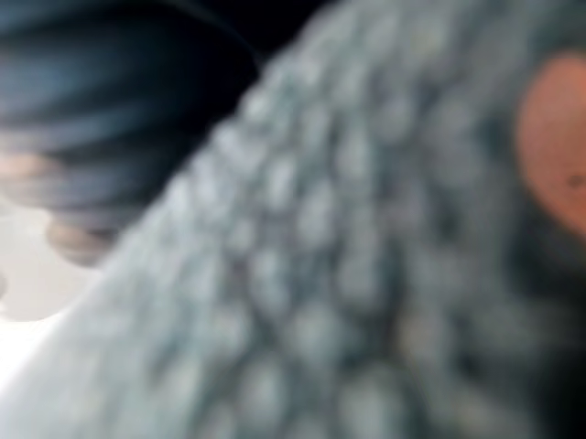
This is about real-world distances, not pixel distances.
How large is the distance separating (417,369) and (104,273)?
0.281ft

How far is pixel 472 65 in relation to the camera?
0.05 metres

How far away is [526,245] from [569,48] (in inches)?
1.55

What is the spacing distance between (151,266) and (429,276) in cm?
6.6

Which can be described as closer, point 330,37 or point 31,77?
point 330,37

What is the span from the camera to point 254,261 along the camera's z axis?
0.211 ft

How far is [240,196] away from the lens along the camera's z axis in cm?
5.8

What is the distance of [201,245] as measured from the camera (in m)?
0.07

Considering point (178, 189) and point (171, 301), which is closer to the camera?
point (171, 301)

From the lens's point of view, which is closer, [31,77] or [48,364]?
[48,364]

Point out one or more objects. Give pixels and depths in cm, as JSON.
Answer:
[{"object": "cushion", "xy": [347, 275], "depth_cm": 5.8}]

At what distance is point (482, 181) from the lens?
0.199 feet

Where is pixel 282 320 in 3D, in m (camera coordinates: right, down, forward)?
(-0.001, 0.022, 0.067)

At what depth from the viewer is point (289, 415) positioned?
7.6 cm

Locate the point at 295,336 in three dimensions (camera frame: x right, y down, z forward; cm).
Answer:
(0.3, 3.3, 8.6)

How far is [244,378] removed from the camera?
0.186ft

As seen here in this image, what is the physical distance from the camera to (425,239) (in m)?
0.06

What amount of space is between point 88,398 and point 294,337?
0.175ft
